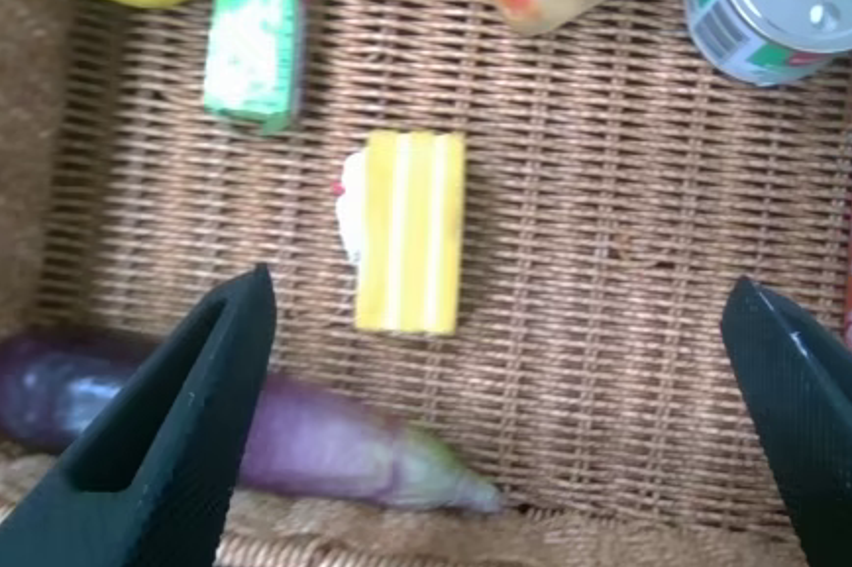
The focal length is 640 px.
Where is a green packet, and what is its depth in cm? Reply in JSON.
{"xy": [252, 85], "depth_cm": 21.1}
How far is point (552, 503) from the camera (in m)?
0.232
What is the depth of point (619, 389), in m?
0.234
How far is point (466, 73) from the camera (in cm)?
23.3
